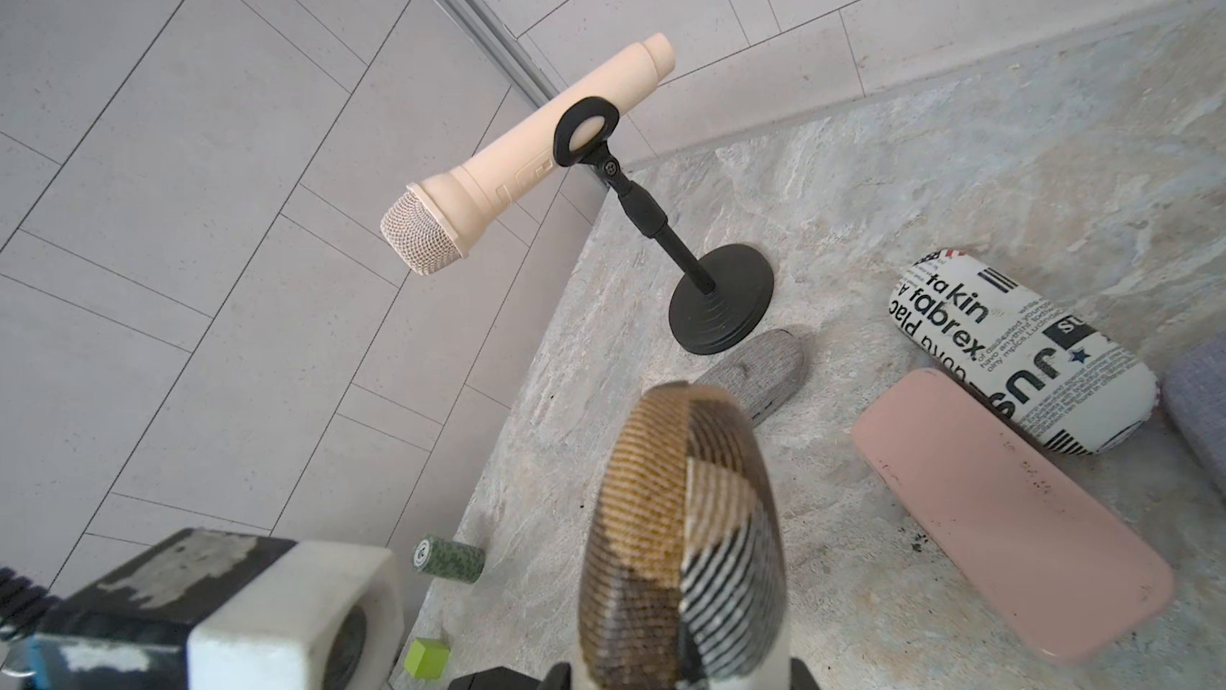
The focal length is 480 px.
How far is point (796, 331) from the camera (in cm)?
43.4
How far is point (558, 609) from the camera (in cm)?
47.9
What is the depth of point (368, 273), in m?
0.593
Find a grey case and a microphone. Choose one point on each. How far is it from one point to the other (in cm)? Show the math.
Grey case: at (755, 378), depth: about 40.2 cm
Microphone: at (524, 159), depth: about 32.7 cm
Offset in the image plane: about 21.6 cm
Depth offset = 40.2 - 32.7 = 7.5 cm
Total distance = sqrt(offset in the image plane^2 + depth offset^2) = sqrt(21.6^2 + 7.5^2) = 22.9 cm
